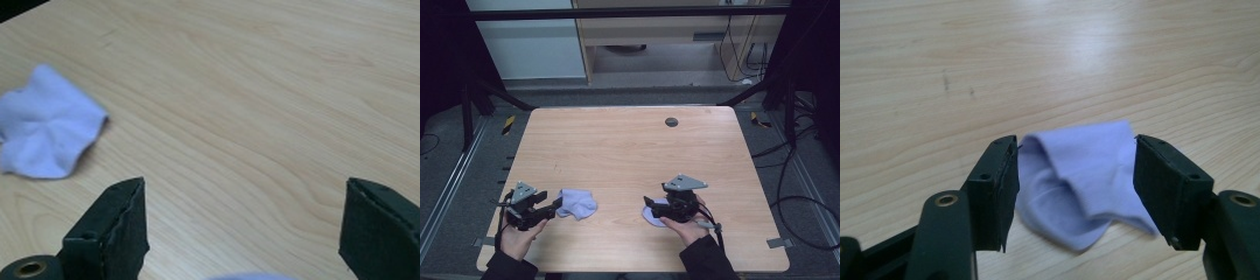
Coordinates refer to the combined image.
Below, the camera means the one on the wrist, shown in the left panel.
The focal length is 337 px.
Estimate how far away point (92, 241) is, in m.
0.066
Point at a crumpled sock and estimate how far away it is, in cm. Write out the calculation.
Location: (43, 133)
Edge pixels: (4, 172), (73, 84)
Size in the image = √((73 − 4)² + (172 − 84)²) = 112 px
Physical size ≈ 8.9 cm
Distance = focal length × physical size ÷ size in the image = 337 × 8.9 ÷ 112 = 26.8 cm
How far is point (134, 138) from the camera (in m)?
0.266
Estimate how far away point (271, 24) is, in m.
0.361
